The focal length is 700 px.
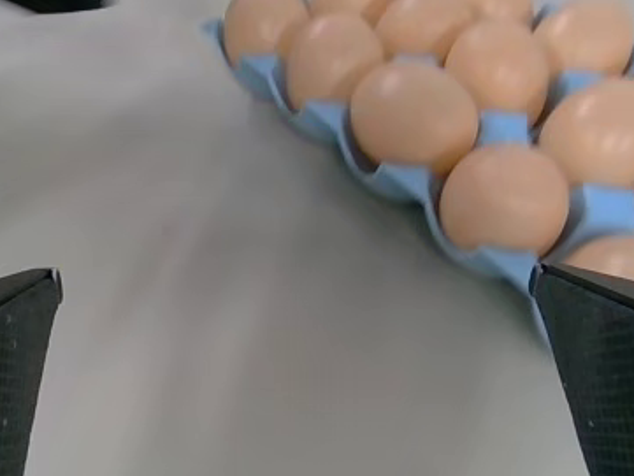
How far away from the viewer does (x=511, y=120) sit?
0.846 feet

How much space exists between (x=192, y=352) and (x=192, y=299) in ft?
0.072

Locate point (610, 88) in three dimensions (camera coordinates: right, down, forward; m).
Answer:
(0.105, -0.054, 0.256)

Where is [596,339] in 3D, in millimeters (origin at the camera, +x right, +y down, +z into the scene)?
(35, 13, 90)

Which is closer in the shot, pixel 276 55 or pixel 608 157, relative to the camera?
pixel 608 157

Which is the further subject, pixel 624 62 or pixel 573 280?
pixel 624 62

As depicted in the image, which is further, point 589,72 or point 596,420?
point 589,72

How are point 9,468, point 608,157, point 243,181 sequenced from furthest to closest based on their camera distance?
point 243,181 > point 608,157 > point 9,468

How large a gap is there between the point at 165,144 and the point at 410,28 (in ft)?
0.382

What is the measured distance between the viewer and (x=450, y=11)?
296 mm

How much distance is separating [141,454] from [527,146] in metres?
0.155

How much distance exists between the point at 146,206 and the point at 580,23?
0.195m

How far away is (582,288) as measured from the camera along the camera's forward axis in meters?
0.093

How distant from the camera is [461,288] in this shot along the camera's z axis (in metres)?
0.248

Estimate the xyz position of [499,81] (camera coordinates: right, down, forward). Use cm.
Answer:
(6.9, -6.0, 26.9)

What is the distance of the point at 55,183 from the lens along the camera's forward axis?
0.281 metres

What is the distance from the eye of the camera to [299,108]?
11.12 inches

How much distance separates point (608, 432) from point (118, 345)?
6.79 inches

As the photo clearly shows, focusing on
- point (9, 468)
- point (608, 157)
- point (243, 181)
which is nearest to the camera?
point (9, 468)

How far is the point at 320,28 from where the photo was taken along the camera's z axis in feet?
0.927

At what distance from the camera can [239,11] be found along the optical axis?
309mm

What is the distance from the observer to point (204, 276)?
9.72 inches

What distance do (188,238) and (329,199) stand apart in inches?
2.30
